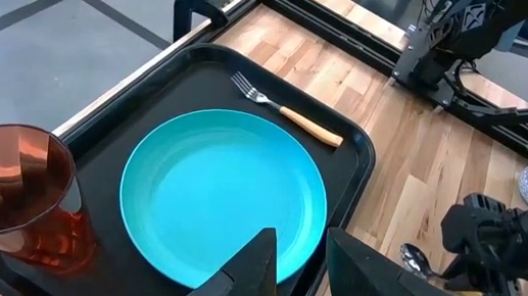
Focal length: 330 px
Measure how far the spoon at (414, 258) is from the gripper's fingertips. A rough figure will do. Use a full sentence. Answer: Measured at the fingertips, my distance to the spoon at (414, 258) is 400 mm.
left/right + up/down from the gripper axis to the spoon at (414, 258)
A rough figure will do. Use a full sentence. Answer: The in-plane displacement from the gripper axis to the spoon at (414, 258) amounts to 181 mm right and 194 mm down.
